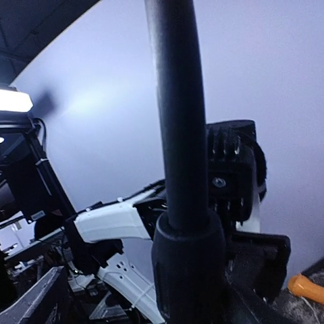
Which is the far one, the surface at (80, 202) or the pole near (177, 115)?
surface at (80, 202)

Which is the far one, the surface at (315, 80) or the surface at (67, 296)?
surface at (315, 80)

Which is the far one, the surface at (142, 293) or the surface at (77, 165)?
surface at (77, 165)

Which is the far one, the surface at (129, 274) or the surface at (152, 92)?
surface at (152, 92)

